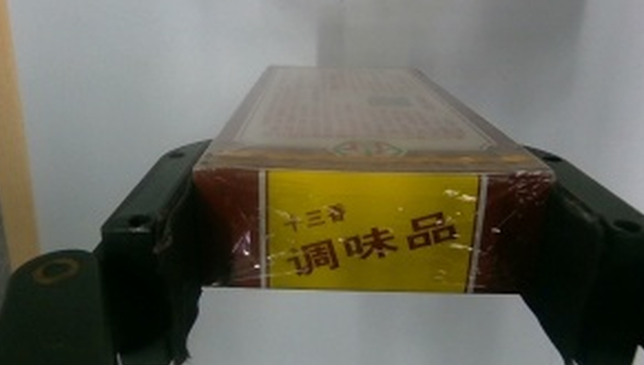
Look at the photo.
[request] Work out how far the point at [204, 133] is from the camera's viewpoint. (Unit: millimetres) Roughly is fine. Digits only.
[reply] 258
[request] Is the point at [434, 23] further away from the camera than the box seen at [372, 189]? (yes/no)
[reply] yes
[request] From the viewpoint of this shot, is the point at [450, 38] under 600 mm away? (yes/no)
[reply] yes
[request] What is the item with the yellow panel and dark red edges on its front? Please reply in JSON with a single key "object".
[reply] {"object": "box of thirteen-spice seasoning"}
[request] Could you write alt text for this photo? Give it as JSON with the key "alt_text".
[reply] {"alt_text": "A plastic-wrapped seasoning box with Chinese lettering on its yellow end panel, positioned between two black gripper fingers against a pale background."}
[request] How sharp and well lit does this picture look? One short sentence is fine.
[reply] The picture is soft and a bit grainy, with dull lighting and some glare on the shiny wrapping.
